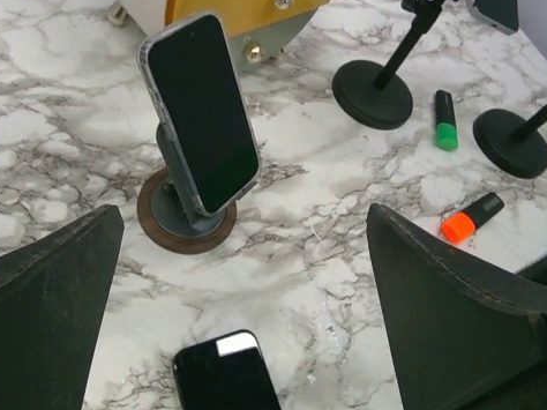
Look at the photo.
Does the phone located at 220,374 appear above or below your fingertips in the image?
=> In the image, the phone located at 220,374 is below the fingertips.
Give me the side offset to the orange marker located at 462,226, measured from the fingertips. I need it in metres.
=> Looks like 0.226 m right.
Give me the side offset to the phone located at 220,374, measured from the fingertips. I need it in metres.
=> Looks like 0.027 m left.
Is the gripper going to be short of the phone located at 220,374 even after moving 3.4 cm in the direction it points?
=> no
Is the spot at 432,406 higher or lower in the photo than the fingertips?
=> The spot at 432,406 is lower in the photo.
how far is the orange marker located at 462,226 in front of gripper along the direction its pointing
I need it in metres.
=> Around 0.180 m to go.
